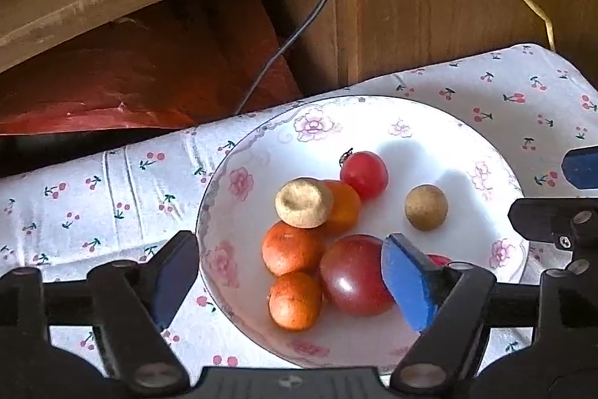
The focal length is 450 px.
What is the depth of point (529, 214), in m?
0.155
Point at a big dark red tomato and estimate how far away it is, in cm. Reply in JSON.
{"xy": [355, 282], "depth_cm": 19.8}
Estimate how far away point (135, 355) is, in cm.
6.3
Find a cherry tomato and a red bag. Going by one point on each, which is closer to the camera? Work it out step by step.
Cherry tomato: pixel (364, 175), depth ~ 26.0 cm
Red bag: pixel (117, 85), depth ~ 31.7 cm
Compare the depths: 26.0 < 31.7
Closer to the camera: cherry tomato
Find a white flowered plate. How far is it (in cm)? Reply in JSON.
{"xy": [461, 134], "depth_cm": 26.6}
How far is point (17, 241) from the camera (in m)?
0.270
